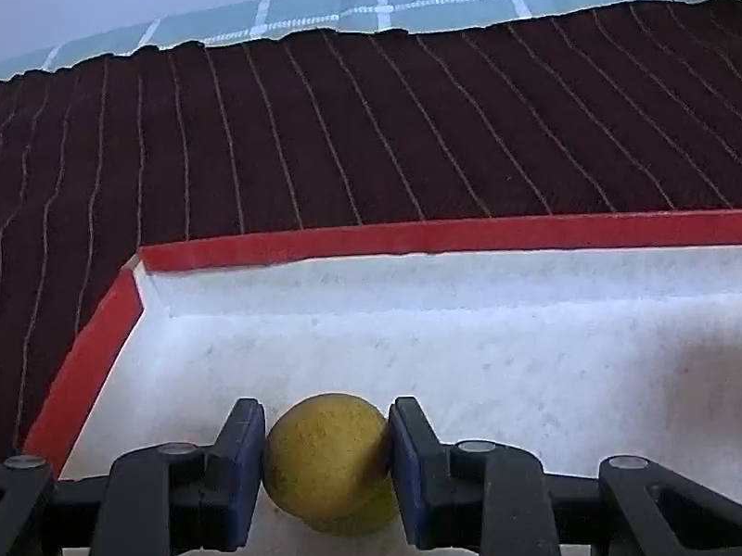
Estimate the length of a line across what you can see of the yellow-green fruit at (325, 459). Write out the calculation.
Physical size ≈ 2.6 cm
Endpoints: (325, 394), (325, 523)
Size in the image = 523 - 394 = 129 px
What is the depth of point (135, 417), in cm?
22.3
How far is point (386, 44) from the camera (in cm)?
39.4
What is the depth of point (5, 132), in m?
0.416
